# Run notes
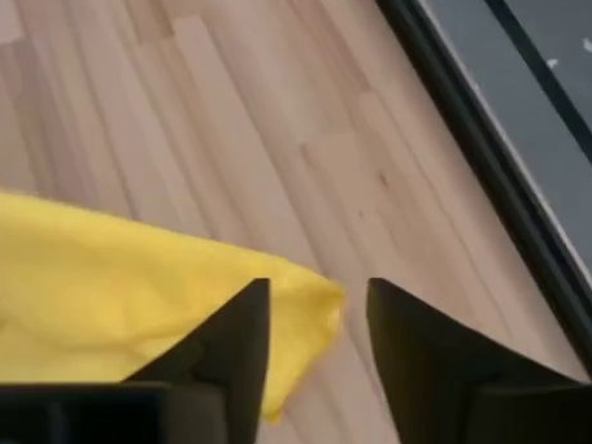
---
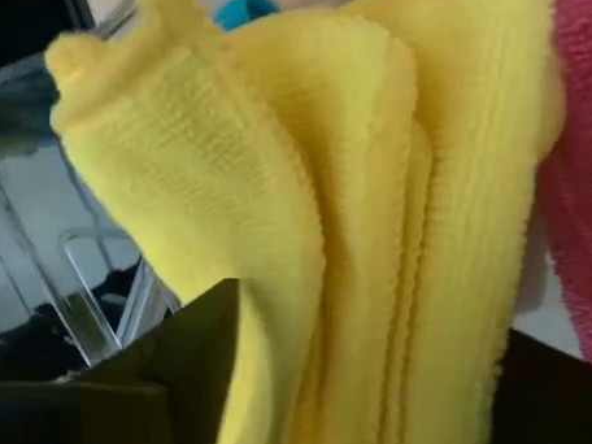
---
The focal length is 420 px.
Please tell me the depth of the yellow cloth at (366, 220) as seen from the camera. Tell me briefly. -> It's about 8 centimetres away.
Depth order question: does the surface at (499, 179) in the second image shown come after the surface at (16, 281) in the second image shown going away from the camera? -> No
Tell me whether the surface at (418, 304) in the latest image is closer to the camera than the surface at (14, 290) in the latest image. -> Yes
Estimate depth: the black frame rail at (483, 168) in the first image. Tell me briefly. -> Looks like 30 centimetres.
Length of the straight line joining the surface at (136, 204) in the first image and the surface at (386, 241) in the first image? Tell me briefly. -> It's about 16 centimetres.
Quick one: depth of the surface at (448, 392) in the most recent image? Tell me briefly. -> Roughly 8 centimetres.
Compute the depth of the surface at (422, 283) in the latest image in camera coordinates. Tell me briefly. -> 8 centimetres, roughly.
